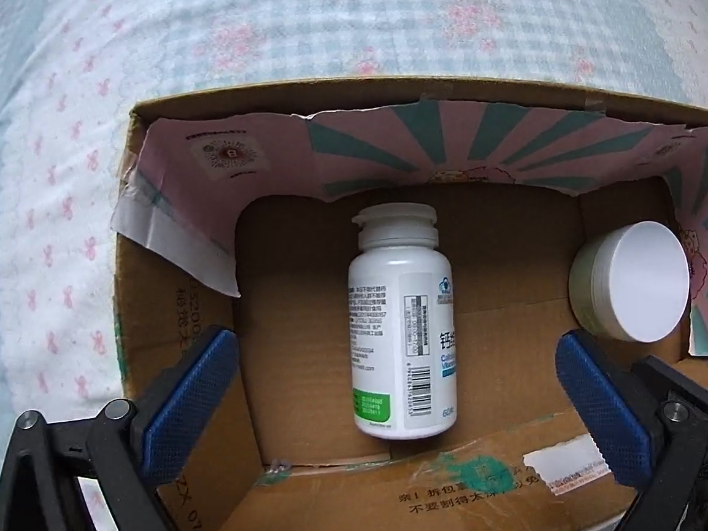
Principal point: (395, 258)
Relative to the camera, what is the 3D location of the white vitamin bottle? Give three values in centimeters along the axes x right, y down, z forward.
(0.0, 2.6, 15.8)

